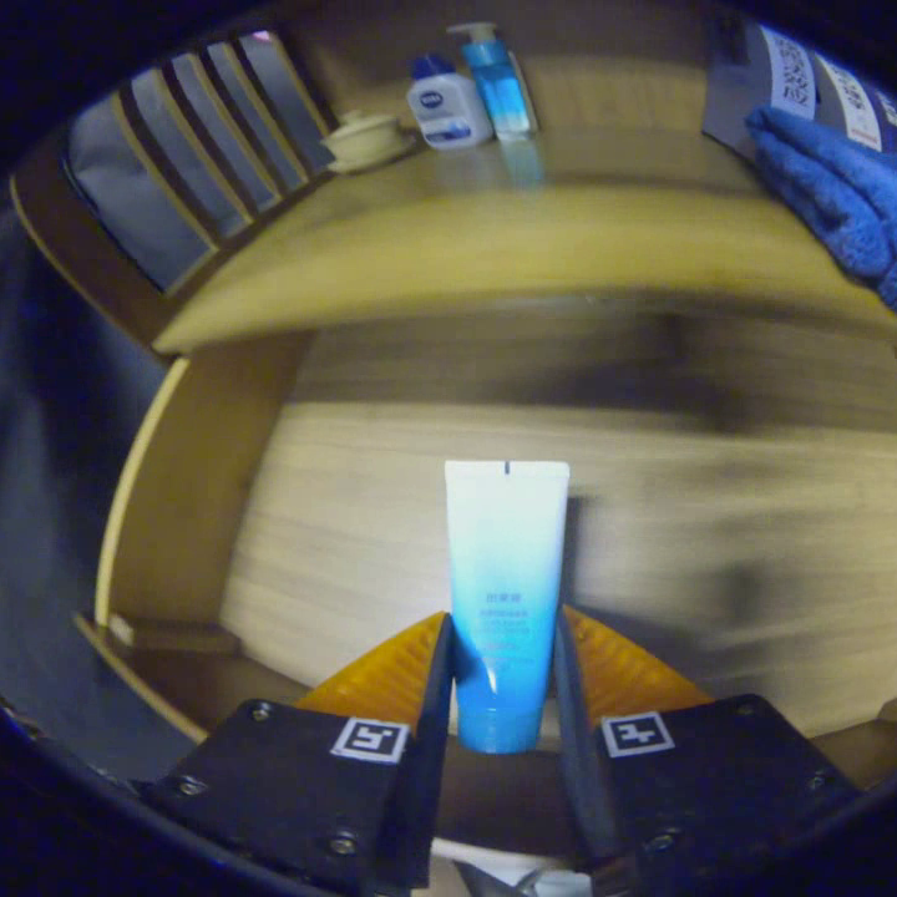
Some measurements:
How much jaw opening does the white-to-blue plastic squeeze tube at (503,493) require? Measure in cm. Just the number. 3.5
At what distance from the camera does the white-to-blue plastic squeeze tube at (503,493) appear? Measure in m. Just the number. 0.126
